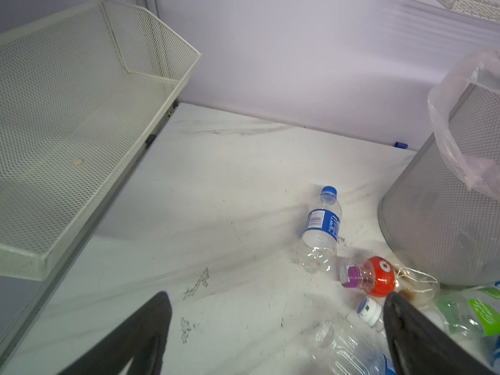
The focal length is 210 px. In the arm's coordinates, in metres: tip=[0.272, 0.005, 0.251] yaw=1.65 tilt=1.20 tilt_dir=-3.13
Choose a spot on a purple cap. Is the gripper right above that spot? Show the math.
Purple cap: pixel (351, 276)
Going straight down, the gripper lands at: (245, 357)
Error right in the image ≈ 0.146 m
Error up in the image ≈ 0.088 m
Image right, in the arm's axes = (cos(yaw), sin(yaw)) = (cos(1.65), sin(1.65)) = (-0.079, 0.997)
Image up, in the arm's axes = (-sin(yaw), cos(yaw)) = (-0.997, -0.079)
Move = error right · image right + error up · image up = 0.146 · (-0.079, 0.997) + 0.088 · (-0.997, -0.079) = (-0.099, 0.139) m
Target = tip + move = (0.272, 0.005) + (-0.099, 0.139) = (0.173, 0.144) m
Distance to move = √((-0.099)² + 0.139²) = 0.171 m
Lined up (within 0.02 m)? 0.171 ≥ 0.02, so no
